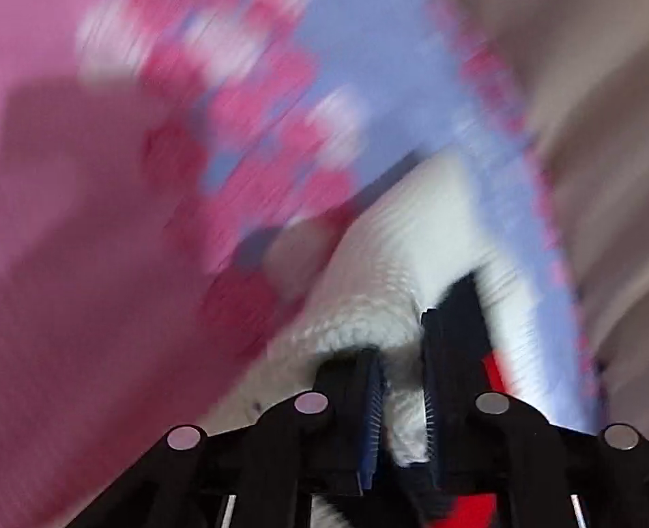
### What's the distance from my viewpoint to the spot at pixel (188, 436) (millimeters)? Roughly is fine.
I'd say 75 mm.

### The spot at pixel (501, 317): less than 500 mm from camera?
Yes.

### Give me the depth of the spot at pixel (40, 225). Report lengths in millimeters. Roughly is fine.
That's 120 mm.

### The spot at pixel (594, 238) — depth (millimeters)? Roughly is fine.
I'd say 389 mm.

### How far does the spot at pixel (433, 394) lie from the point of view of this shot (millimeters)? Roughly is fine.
Around 86 mm.

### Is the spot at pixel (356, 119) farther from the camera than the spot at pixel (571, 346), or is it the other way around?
Probably the spot at pixel (571, 346).

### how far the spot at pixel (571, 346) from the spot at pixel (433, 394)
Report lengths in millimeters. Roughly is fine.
My estimate is 412 mm.

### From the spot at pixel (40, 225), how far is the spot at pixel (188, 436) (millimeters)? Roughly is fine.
My estimate is 94 mm.

